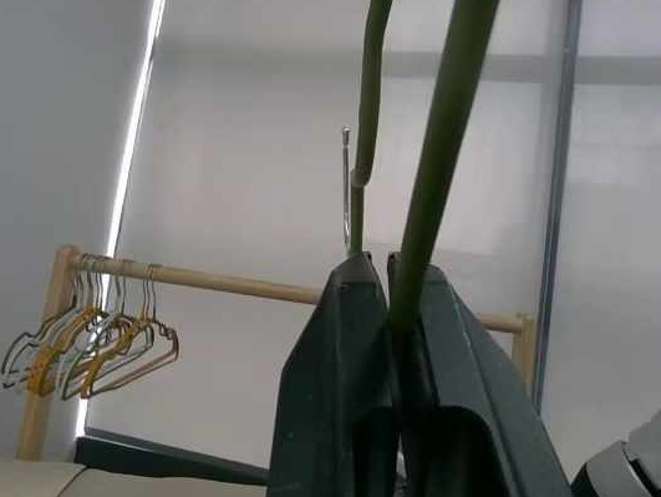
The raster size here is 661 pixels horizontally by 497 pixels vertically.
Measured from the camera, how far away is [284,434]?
0.06m

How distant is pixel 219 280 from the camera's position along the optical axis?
82.8cm

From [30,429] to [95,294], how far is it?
224 mm

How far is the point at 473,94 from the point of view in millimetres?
58

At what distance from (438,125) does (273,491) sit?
1.93 inches

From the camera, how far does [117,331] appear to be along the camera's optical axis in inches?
32.00

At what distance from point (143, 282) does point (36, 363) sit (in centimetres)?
20.1

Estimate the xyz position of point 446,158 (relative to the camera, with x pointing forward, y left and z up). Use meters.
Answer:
(0.061, -0.014, 0.011)

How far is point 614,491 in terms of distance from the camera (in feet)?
1.17

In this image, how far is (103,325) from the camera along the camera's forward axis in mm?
790

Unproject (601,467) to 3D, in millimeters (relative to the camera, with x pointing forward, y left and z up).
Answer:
(370, -207, -167)

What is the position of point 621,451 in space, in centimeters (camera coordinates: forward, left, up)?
(36.3, -21.8, -15.2)

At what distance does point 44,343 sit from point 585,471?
2.297 feet

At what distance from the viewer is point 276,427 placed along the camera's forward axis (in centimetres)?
6.3

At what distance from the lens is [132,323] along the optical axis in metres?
0.81

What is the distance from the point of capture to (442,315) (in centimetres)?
7.1
